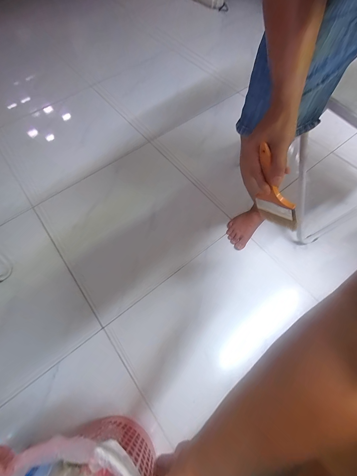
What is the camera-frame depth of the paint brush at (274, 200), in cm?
40.6
